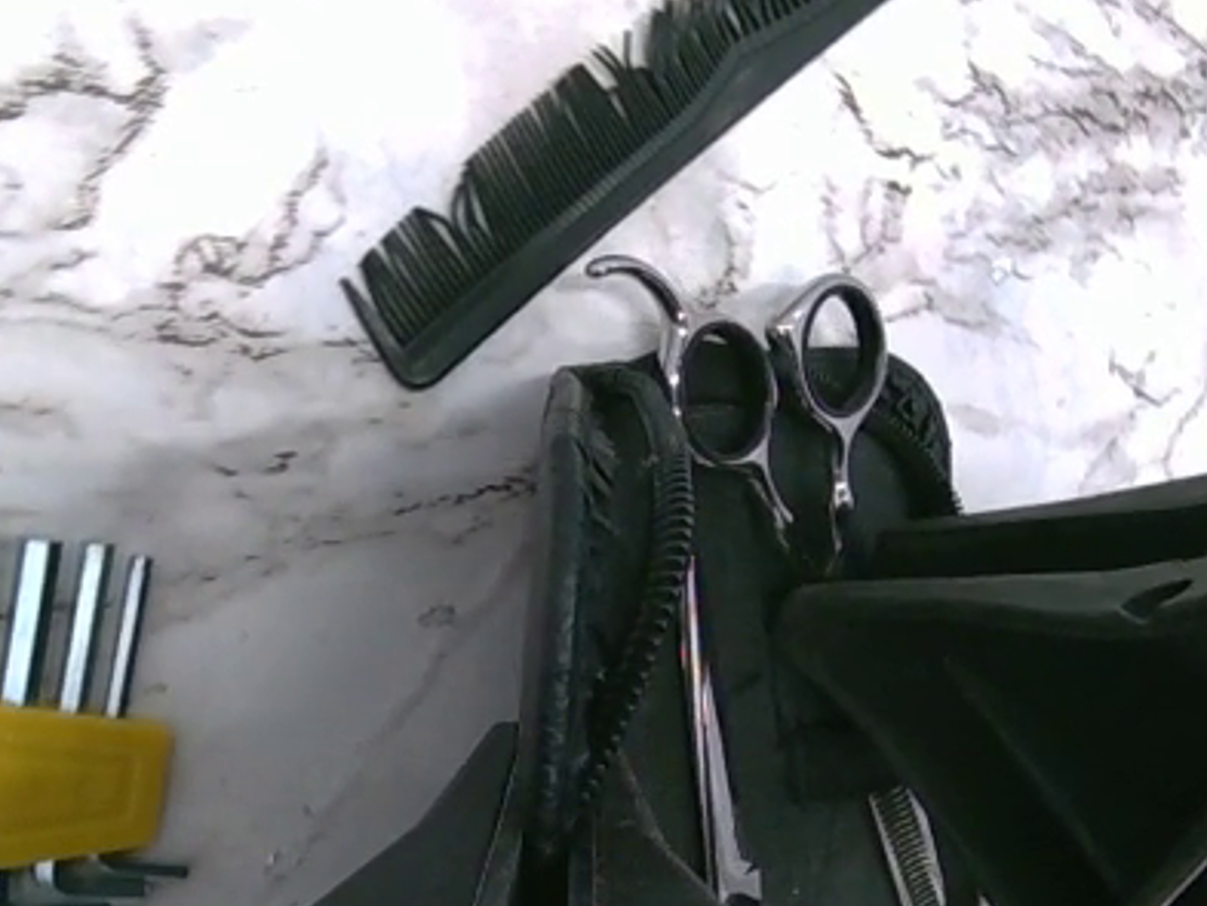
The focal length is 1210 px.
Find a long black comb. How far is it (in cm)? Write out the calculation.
Location: (643, 109)
Opposite edges: (631, 39), (715, 140)
Size in the image = sqrt((715 - 631)^2 + (140 - 39)^2) = 131 px
Physical size ≈ 2.2 cm
Depth = focal length * physical size / size in the image = 1210 * 2.2 / 131 = 20.3 cm
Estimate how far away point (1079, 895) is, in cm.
18.6
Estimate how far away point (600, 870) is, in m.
0.098
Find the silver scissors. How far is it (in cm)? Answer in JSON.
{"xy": [772, 363], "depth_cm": 21.4}
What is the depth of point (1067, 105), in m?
0.267
